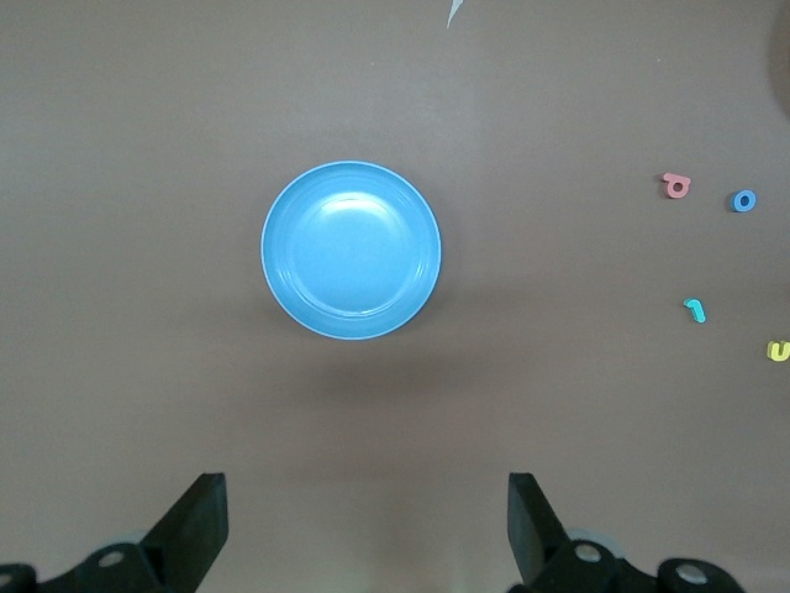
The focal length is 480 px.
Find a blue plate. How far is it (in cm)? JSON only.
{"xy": [349, 241], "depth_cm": 54.3}
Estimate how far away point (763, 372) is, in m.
0.594
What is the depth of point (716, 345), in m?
0.585
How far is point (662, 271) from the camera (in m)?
0.564
